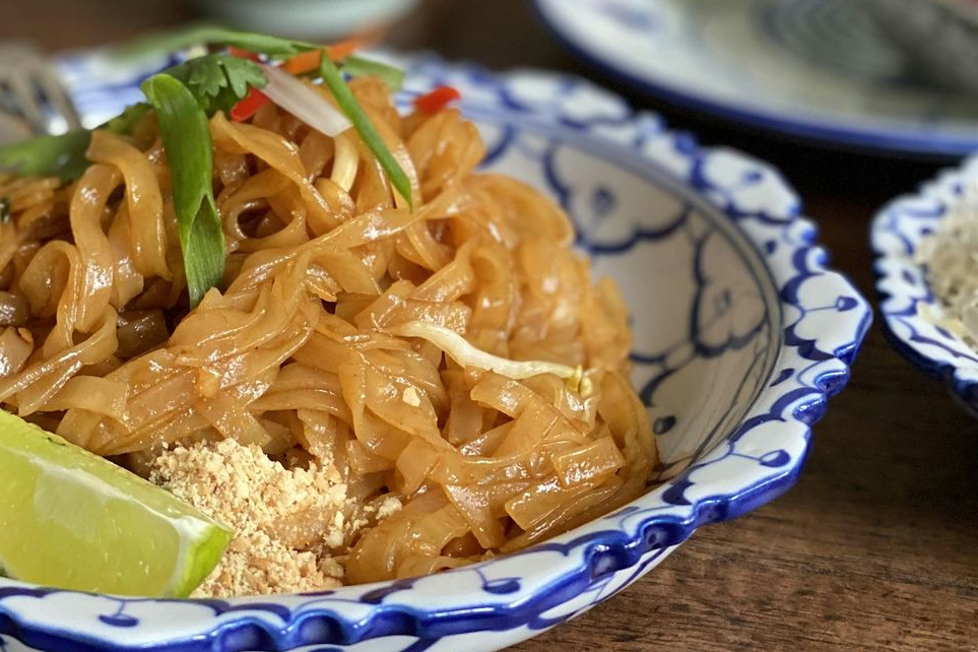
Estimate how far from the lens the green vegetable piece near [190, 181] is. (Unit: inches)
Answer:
18.6
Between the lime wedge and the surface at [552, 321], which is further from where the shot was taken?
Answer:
surface at [552, 321]
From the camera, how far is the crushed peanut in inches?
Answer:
17.6
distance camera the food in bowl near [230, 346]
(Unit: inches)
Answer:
18.3
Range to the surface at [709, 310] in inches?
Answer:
20.5
